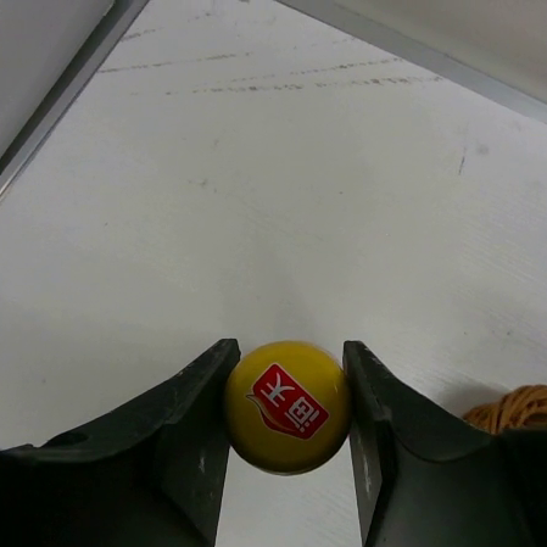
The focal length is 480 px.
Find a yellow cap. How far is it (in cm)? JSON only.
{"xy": [288, 402], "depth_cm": 11.6}
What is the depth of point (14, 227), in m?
0.344
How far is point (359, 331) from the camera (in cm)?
33.7
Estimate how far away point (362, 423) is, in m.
0.100
